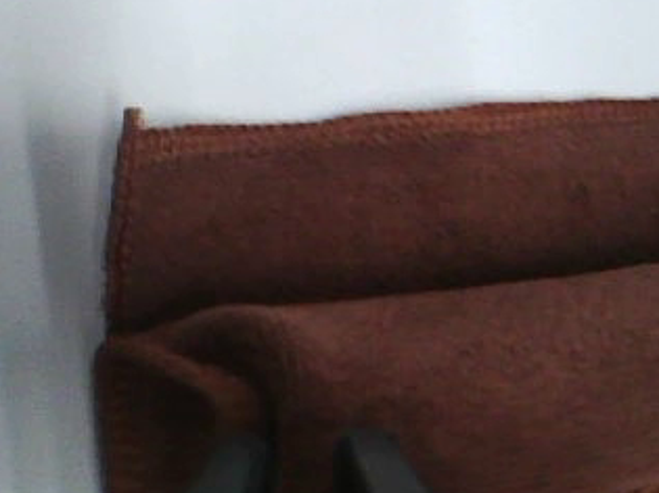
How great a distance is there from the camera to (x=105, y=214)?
0.570 ft

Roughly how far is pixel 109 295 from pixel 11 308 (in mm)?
16

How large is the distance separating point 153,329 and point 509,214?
7.5 cm

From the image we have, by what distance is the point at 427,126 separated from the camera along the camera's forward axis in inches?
7.73

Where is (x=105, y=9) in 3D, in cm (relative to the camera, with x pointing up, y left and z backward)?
(4.1, 3.9, -17.7)

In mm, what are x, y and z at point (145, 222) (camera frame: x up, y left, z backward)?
(4, 30, -169)

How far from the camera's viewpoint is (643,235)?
0.699ft

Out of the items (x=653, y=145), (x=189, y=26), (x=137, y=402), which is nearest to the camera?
(x=137, y=402)

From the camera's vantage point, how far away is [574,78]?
21.9 cm

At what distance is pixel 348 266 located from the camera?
18.3 centimetres

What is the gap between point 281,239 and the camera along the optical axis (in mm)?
179

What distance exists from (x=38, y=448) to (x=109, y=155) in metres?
0.050

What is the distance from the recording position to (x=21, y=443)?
0.164 metres

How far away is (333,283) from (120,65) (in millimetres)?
53

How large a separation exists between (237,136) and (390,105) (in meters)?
0.035

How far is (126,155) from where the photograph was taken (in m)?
0.169

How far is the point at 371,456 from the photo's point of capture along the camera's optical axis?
4.35 inches

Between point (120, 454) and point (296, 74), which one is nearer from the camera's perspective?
point (120, 454)

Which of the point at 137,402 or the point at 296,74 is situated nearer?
the point at 137,402

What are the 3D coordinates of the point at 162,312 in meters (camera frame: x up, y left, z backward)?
(-0.011, 0.027, -0.169)

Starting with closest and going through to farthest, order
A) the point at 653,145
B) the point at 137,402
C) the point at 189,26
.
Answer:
the point at 137,402 → the point at 189,26 → the point at 653,145

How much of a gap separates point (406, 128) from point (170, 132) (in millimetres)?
47

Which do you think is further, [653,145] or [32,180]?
[653,145]
